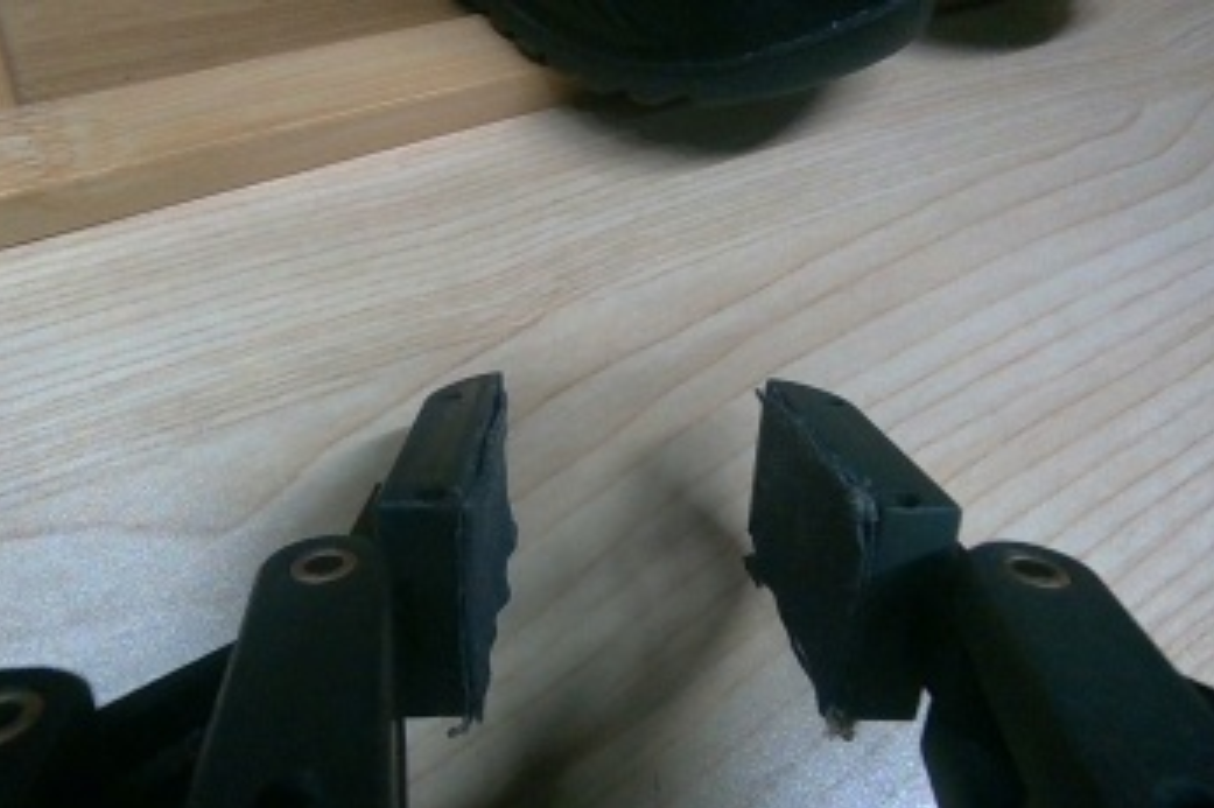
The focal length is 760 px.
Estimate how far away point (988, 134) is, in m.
0.17
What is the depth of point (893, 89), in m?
0.17
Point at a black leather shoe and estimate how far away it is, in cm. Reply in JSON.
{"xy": [708, 50], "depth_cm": 12.6}
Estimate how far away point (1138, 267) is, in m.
0.15
